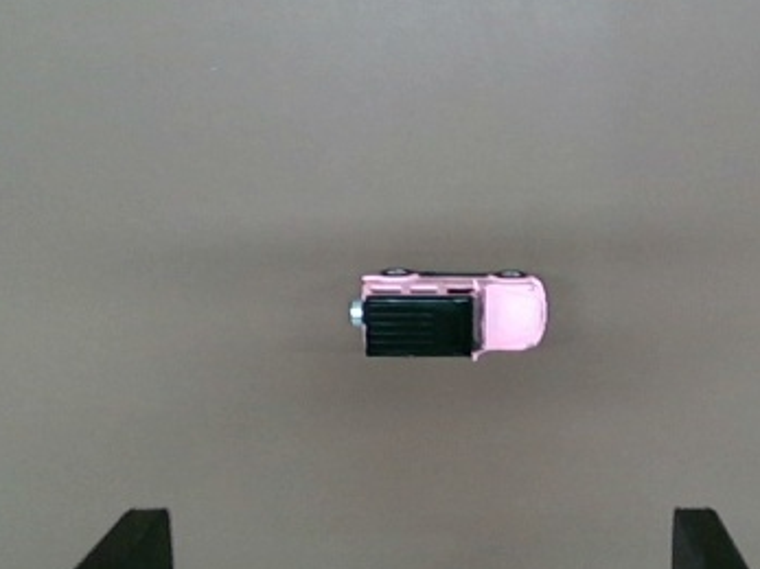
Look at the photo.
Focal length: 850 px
The left/right gap between the gripper fingers and the pink toy car measures 3.1 cm to the left.
Counting only the direction the gripper points, the pink toy car is ahead of the jaw tips by 39.1 cm.
